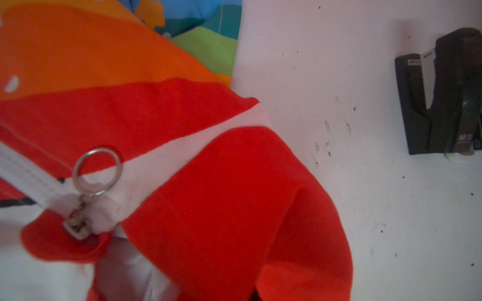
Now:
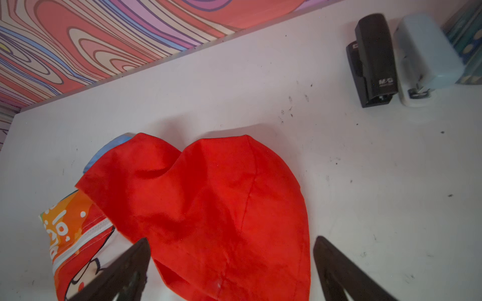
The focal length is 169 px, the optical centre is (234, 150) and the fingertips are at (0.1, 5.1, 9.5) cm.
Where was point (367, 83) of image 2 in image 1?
[433, 129]
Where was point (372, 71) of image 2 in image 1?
[456, 120]
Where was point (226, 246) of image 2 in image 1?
out of view
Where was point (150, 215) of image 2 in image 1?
out of view
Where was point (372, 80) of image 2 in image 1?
[451, 130]
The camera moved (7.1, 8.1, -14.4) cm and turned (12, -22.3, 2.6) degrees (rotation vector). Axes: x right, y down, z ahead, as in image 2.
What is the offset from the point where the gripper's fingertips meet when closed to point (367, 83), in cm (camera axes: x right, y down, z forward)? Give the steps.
Same point in image 1: (433, 129)
Lens distortion: small
Without the rotation = (433, 129) rotated by (-12, 22.3, -2.6) degrees = (738, 141)
Disparity in x = 738 - 367 = 371 px
Pixels from centre = 738 - 234 = 504 px
Depth = (focal length * move right - pixels from centre * move ahead) / disparity = (169 * 7.1 - 504 * (-14.4)) / 371 = (1199.9 - (-7257.6)) / 371 = 8457.5 / 371 = 22.8 cm
Right of the camera ~ 18.0 cm
Down from the camera ~ -8.4 cm
Offset = (right, down, depth) - fingertips = (18.0, -8.4, 22.8) - (0.1, 5.1, 9.5) = (17.9, -13.5, 13.3) cm
If I closed now, would that point be between the fingertips? no
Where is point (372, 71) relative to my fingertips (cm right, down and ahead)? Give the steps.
Same point in image 1: (456, 120)
Lens distortion: small
Without the rotation = (456, 120) rotated by (-12, 22.3, -2.6) degrees = (829, 116)
Disparity in x = 829 - 372 = 457 px
Pixels from centre = 829 - 234 = 595 px
Depth = (focal length * move right - pixels from centre * move ahead) / disparity = (169 * 7.1 - 595 * (-14.4)) / 457 = (1199.9 - (-8568)) / 457 = 9767.9 / 457 = 21.4 cm
Right of the camera ~ 17.5 cm
Down from the camera ~ -9.3 cm
Offset = (right, down, depth) - fingertips = (17.5, -9.3, 21.4) - (0.1, 5.1, 9.5) = (17.4, -14.4, 11.9) cm
If I closed now, would that point be between the fingertips? no
